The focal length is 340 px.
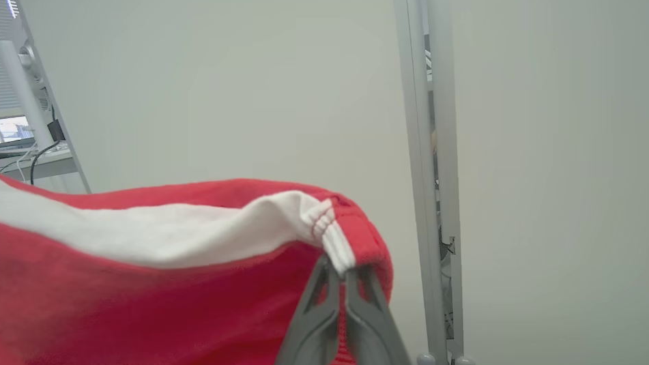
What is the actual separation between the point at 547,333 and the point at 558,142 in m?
0.300

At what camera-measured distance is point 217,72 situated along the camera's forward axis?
0.743 meters

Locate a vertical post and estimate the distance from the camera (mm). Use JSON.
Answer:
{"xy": [431, 232], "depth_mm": 574}

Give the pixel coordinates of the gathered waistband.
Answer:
(326, 225)

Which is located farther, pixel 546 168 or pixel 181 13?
pixel 181 13

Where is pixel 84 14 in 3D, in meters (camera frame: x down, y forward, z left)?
(-0.404, 0.885, 0.582)

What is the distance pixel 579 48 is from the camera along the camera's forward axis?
432mm

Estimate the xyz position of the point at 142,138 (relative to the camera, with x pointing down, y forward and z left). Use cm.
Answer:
(-10.6, 88.7, 45.8)

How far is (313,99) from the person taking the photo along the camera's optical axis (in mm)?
650

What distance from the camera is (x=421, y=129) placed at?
1.841ft

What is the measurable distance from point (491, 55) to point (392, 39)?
0.151 meters

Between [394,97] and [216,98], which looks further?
[216,98]

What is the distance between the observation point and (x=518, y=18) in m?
0.462

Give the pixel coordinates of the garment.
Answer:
(73,314)

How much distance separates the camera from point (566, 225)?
465 millimetres

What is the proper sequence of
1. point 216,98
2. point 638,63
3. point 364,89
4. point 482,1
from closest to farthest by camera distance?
point 638,63 → point 482,1 → point 364,89 → point 216,98

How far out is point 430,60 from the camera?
53.7 cm

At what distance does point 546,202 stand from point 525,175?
49 millimetres

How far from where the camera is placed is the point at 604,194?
43.6 centimetres

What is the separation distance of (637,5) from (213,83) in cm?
69.7
